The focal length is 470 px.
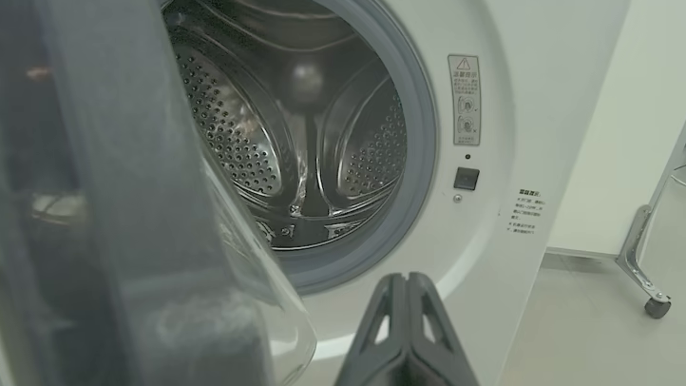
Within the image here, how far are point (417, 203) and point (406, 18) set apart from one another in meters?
0.169

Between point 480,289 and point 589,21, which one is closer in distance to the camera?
point 589,21

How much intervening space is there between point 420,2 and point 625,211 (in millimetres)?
1040

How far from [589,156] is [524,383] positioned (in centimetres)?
57.1

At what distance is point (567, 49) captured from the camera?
0.369 meters

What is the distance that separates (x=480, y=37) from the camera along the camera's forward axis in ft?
1.254

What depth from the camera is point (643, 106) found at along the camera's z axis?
103.0 centimetres

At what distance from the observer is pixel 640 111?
3.399ft

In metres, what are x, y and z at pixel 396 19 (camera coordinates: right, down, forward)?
(0.044, -0.142, 0.388)

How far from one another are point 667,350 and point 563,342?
0.817ft

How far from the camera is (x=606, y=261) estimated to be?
1.310m

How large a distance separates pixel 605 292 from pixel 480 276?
0.910 metres

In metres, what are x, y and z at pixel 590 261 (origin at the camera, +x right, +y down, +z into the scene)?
(0.729, 0.204, 1.303)

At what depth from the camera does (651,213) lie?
3.759ft

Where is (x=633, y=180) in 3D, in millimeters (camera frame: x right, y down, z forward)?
(731, -34, 1106)

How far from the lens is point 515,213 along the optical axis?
0.432 m

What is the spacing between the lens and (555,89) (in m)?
0.383

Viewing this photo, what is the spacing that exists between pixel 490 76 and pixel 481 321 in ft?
0.847

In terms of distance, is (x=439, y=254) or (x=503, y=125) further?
(x=439, y=254)

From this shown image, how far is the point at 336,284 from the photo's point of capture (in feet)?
1.633
